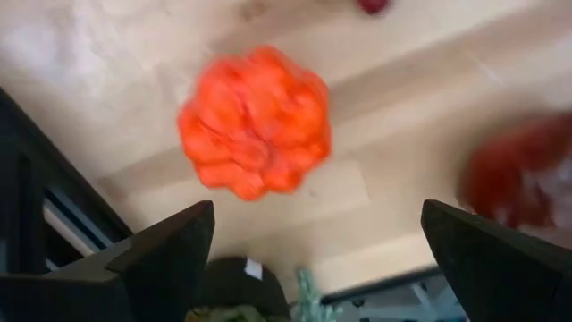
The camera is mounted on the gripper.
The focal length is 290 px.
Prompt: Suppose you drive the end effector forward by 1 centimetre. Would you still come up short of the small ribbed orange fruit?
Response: Yes

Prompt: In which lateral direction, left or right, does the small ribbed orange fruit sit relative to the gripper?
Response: Left.

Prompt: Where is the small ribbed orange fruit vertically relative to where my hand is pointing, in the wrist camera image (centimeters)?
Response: Moving 3.0 centimetres up aligns it.

